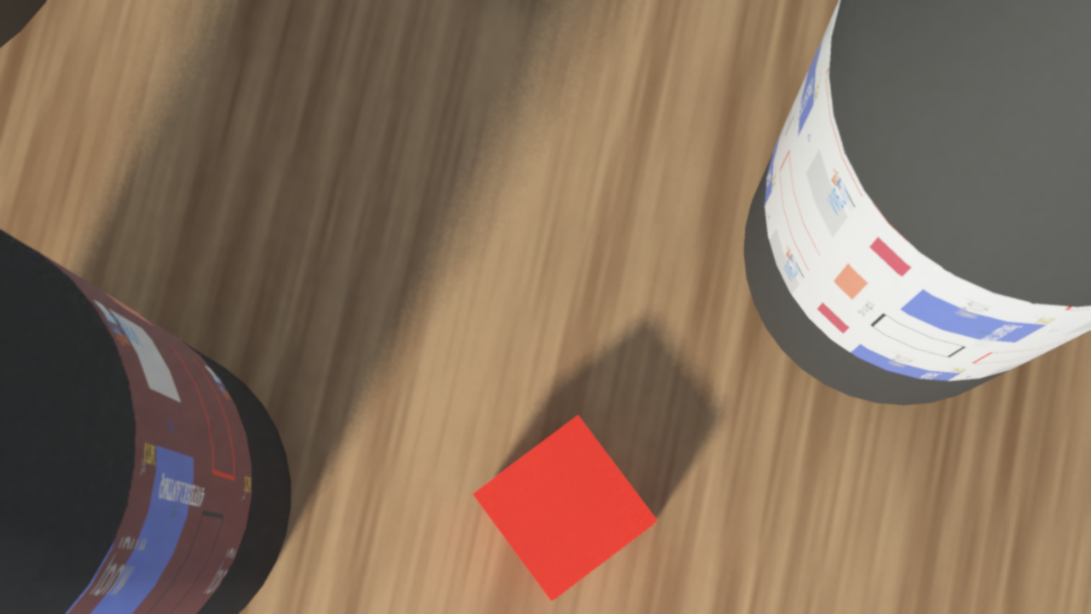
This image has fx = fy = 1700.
Estimate depth: the cube located at (564, 508). Answer in cm. A rough figure will do.
Roughly 30cm.
Estimate depth: pixel (23, 68). Answer in cm. A rough figure will do.
Roughly 34cm.
Estimate depth: pixel (641, 182). Answer in cm. A rough figure will do.
Roughly 33cm.
